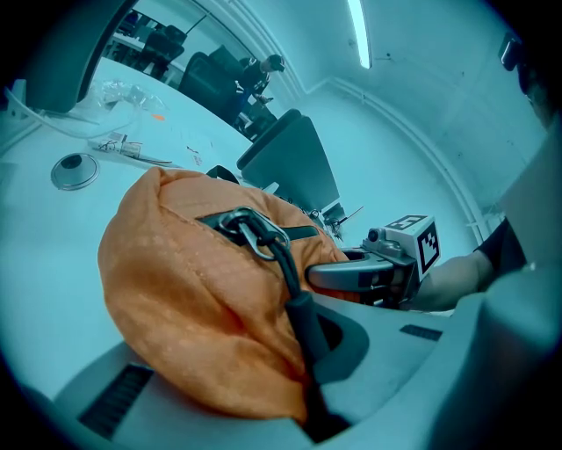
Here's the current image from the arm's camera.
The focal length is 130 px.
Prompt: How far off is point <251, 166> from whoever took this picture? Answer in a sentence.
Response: The scene depth at point <251, 166> is 342 mm.

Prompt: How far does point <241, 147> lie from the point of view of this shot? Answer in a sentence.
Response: Relative to the camera, point <241, 147> sits at a depth of 593 mm.

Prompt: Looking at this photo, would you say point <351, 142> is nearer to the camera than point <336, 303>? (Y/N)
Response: N.

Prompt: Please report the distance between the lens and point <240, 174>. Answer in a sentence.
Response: Point <240, 174> is at a depth of 397 mm.

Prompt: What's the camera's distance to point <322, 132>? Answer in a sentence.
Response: The scene depth at point <322, 132> is 2196 mm.

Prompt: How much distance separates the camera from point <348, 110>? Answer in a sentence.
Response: The range from the camera to point <348, 110> is 1973 mm.

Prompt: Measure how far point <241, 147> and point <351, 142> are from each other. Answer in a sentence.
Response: Point <241, 147> and point <351, 142> sit about 2298 mm from each other.

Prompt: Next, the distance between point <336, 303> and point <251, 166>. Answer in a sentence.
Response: A straight line from point <336, 303> to point <251, 166> would be 359 mm long.

